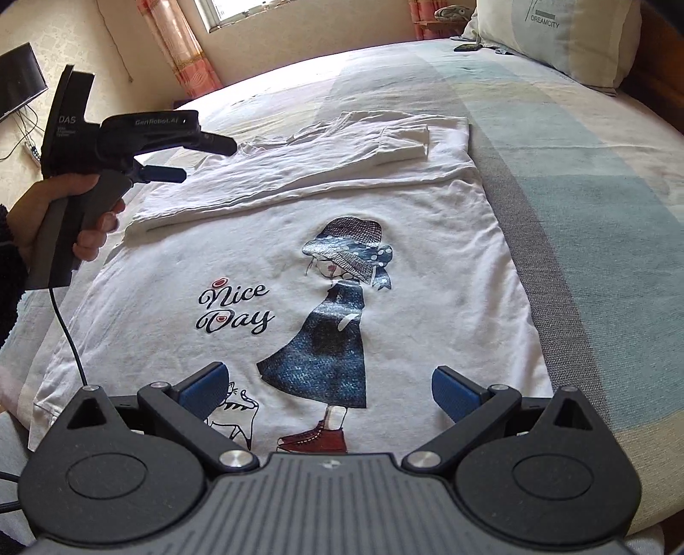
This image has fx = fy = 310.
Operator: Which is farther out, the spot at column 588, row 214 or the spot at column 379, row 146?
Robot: the spot at column 379, row 146
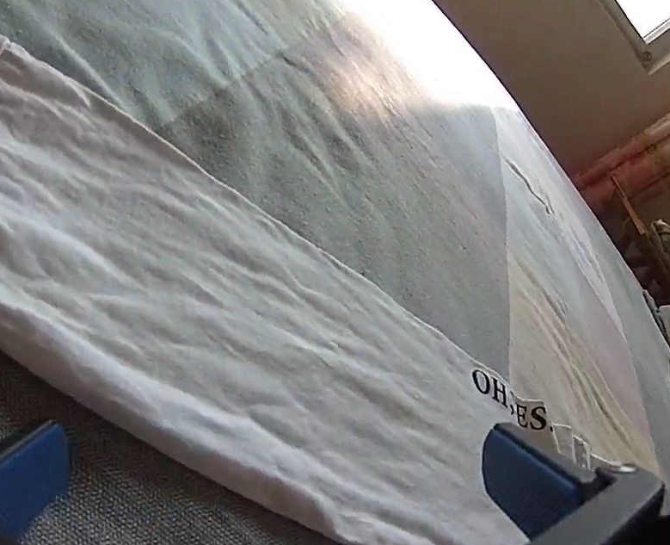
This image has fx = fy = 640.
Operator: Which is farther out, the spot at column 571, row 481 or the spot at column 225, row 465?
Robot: the spot at column 225, row 465
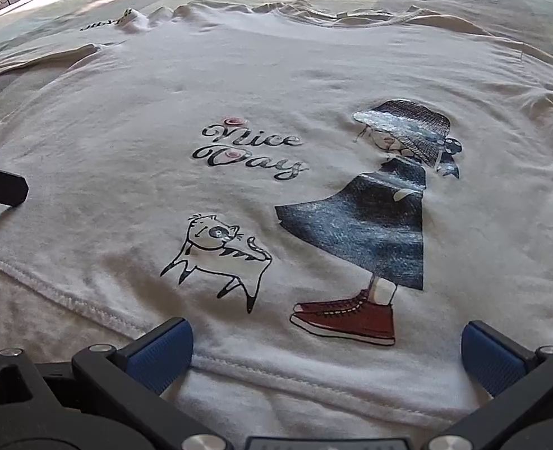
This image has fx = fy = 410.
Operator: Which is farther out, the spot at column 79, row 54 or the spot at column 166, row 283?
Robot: the spot at column 79, row 54
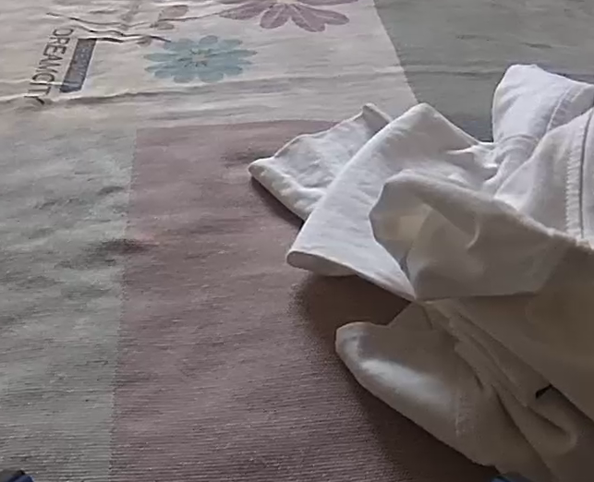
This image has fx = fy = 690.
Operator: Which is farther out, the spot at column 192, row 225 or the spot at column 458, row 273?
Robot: the spot at column 192, row 225
